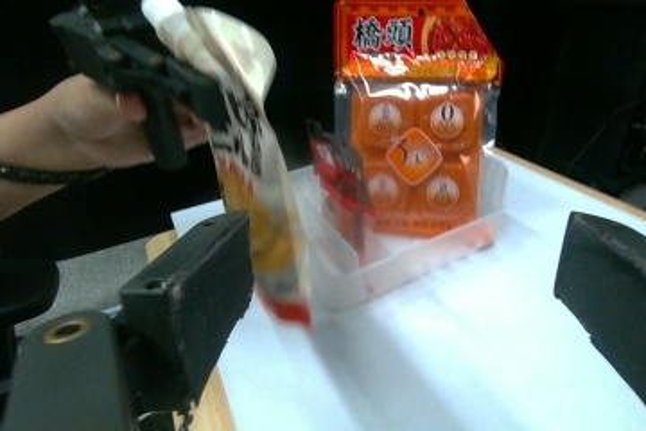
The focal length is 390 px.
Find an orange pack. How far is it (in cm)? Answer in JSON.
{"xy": [417, 60], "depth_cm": 42.8}
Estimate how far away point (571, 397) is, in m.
0.289
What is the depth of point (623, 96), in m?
1.365
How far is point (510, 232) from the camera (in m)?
0.467
